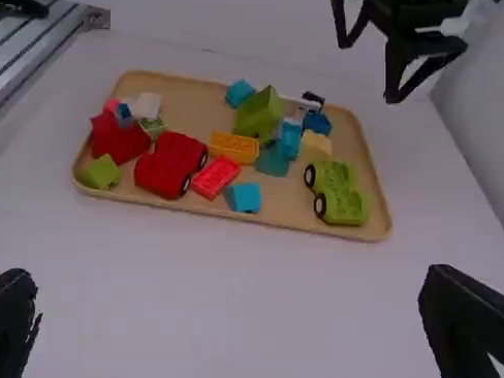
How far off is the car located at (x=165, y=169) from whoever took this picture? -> 45.7 centimetres
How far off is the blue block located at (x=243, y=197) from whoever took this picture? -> 45.1 centimetres
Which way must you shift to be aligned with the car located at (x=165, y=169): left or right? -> Left
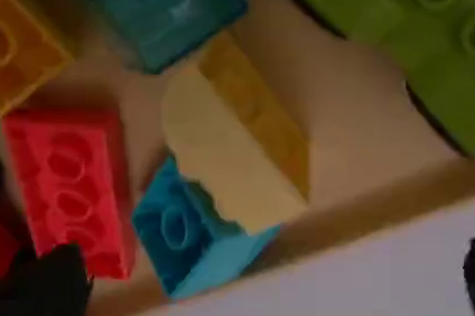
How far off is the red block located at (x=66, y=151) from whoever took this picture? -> 13.2 centimetres
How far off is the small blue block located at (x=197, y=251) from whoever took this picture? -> 13.4 centimetres
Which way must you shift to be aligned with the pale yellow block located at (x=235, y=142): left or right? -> Left
